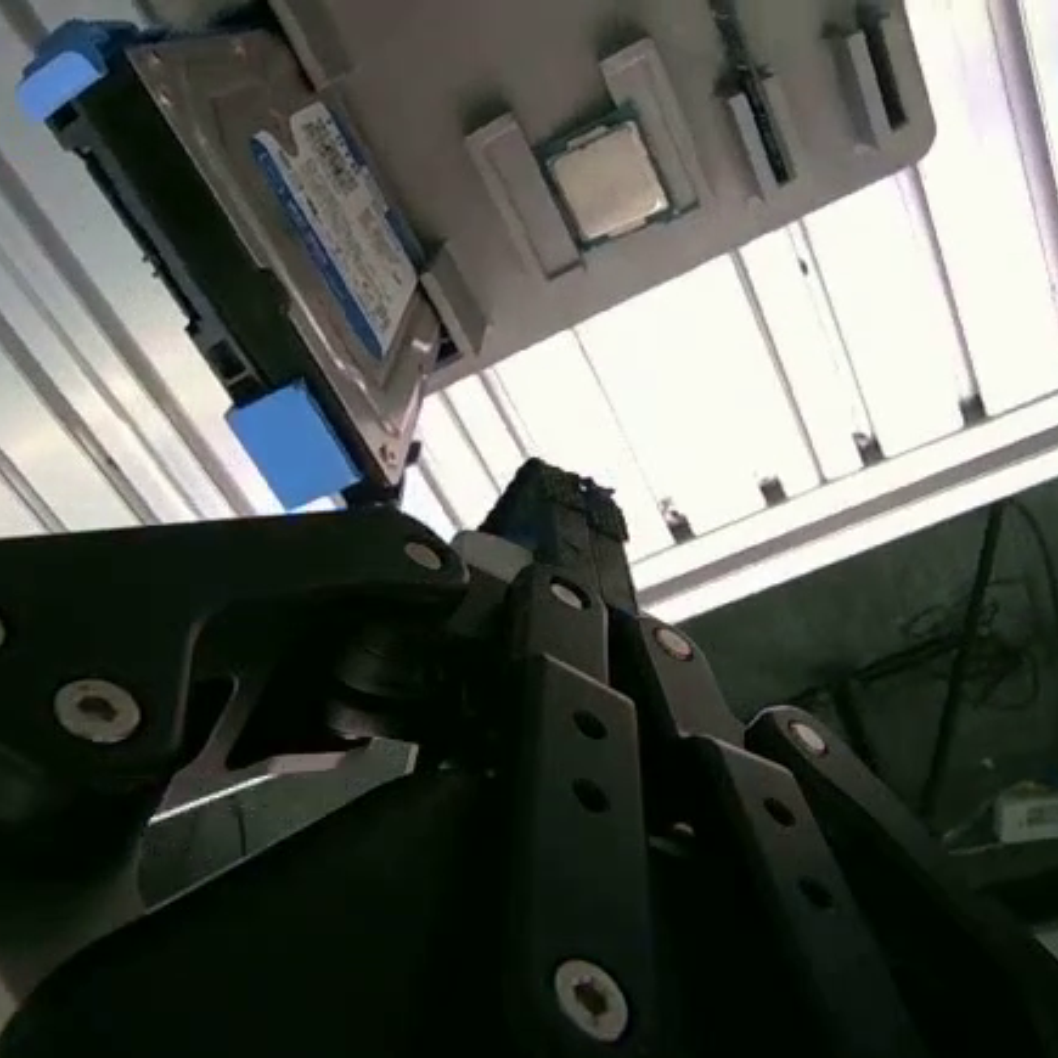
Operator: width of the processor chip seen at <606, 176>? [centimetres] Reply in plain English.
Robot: 3.0 cm wide.
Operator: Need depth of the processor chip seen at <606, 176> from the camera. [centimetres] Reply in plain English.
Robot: Roughly 31.3 cm.
